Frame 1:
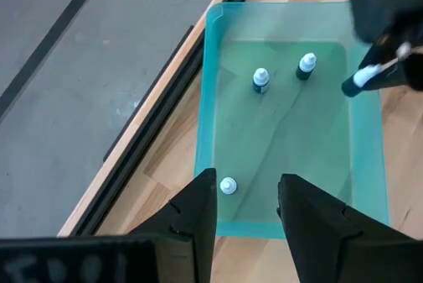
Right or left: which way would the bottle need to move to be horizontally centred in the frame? left
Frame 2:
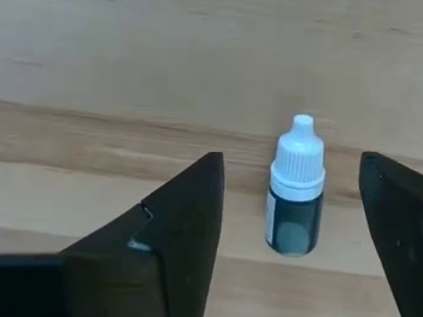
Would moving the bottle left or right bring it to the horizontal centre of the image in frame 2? left
